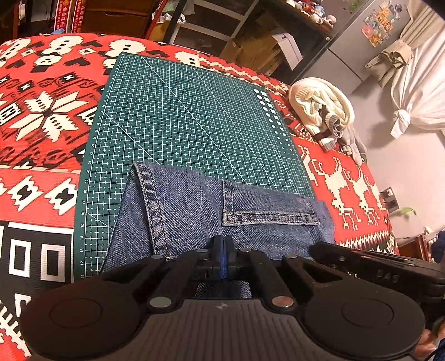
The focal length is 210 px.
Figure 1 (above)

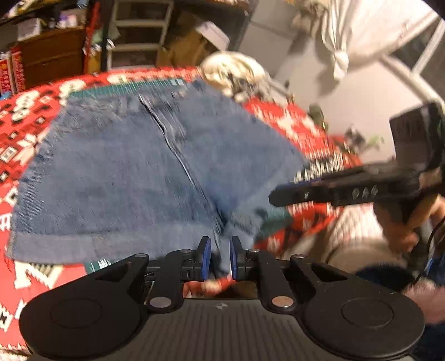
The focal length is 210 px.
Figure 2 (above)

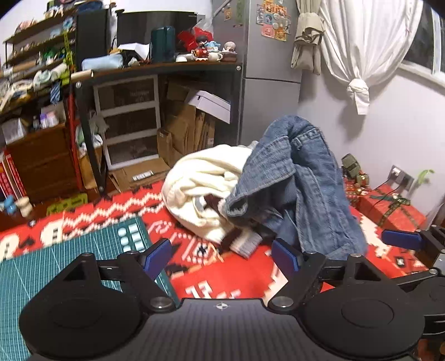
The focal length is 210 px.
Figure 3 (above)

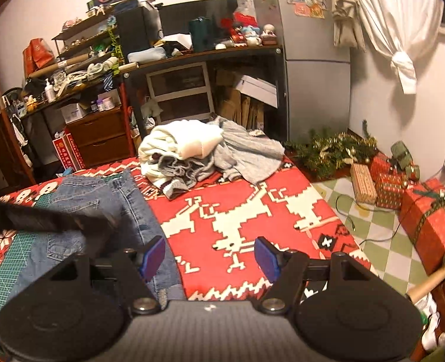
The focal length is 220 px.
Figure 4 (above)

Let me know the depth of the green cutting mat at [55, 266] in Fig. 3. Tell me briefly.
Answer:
211 mm.
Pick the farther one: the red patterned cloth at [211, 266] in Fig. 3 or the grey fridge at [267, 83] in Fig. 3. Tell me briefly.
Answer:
That's the grey fridge.
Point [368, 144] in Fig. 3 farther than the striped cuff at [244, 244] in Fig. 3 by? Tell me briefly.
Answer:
804 mm, approximately.
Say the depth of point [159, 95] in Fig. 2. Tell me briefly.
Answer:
It's roughly 385 mm from the lens.
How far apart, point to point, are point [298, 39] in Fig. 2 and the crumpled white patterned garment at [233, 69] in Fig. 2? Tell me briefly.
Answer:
It's about 1502 mm.
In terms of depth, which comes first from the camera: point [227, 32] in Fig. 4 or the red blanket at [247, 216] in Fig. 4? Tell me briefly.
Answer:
The red blanket at [247, 216] in Fig. 4 is closer to the camera.
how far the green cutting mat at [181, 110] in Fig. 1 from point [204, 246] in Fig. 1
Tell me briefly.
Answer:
Roughly 181 mm in a straight line.
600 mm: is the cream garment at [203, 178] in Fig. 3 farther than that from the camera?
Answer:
No
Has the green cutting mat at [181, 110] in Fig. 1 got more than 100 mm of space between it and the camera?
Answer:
Yes
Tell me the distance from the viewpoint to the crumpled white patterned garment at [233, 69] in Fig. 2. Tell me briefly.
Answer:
461 mm, roughly.
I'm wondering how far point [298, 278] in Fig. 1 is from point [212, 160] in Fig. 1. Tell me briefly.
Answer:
roughly 175 mm
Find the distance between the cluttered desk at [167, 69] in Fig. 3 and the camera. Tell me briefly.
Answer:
Estimated at 956 mm.
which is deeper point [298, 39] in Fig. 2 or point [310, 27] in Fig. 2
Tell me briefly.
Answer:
Point [298, 39] in Fig. 2 is further.
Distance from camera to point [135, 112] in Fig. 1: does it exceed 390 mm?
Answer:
No
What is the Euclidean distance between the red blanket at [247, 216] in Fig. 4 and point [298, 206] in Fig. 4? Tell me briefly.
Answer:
I'd say 80 mm.
